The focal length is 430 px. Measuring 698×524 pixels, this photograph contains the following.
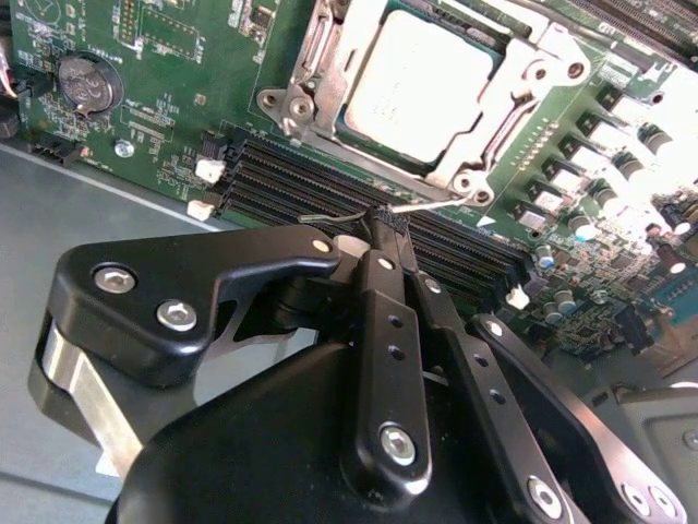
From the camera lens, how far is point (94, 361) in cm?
6.9

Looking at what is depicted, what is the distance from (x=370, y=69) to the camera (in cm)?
14.6

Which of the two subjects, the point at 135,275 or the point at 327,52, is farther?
the point at 327,52

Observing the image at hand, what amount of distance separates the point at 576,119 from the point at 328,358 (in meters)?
0.13

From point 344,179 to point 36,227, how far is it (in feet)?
0.39

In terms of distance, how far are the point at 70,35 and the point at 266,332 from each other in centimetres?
13.8

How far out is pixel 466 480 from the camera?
0.07m

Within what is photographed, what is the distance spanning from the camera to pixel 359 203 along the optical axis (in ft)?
0.61

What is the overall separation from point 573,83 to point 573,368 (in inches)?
6.09

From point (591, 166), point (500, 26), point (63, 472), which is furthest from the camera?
point (591, 166)

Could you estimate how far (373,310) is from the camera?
93mm

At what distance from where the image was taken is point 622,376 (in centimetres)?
21.9

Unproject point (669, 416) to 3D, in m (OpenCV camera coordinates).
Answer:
(0.130, 0.064, 0.173)

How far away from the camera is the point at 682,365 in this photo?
0.631ft

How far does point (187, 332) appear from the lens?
0.231ft

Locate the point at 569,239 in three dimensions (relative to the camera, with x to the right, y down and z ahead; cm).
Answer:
(9.9, -0.9, 19.1)

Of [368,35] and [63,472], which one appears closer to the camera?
[63,472]

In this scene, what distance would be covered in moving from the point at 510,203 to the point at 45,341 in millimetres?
167

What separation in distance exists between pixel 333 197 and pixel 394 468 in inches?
5.45

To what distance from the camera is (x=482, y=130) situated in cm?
15.7

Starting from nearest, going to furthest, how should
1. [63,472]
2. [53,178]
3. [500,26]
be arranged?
[63,472] < [500,26] < [53,178]

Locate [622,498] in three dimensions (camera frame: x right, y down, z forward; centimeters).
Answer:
(5.0, 4.4, 7.8)

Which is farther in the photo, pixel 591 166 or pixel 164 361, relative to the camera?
pixel 591 166
